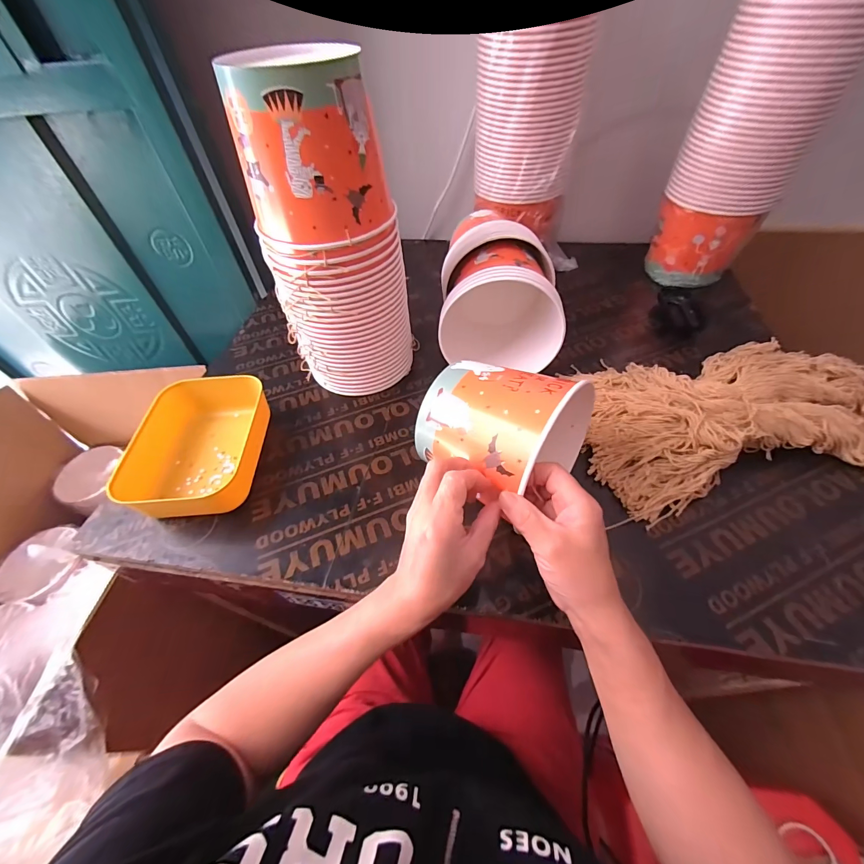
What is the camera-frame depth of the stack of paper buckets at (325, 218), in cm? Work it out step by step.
Edges: (282, 44), (363, 395)
True size parallel to the image plane ≈ 44.4 cm
Size in the image = √((363 − 282)² + (395 − 44)²) = 360 px
Focal length ≈ 370 px
Depth = focal length × true size ÷ size in the image = 370 × 44.4 ÷ 360 = 45.6 cm
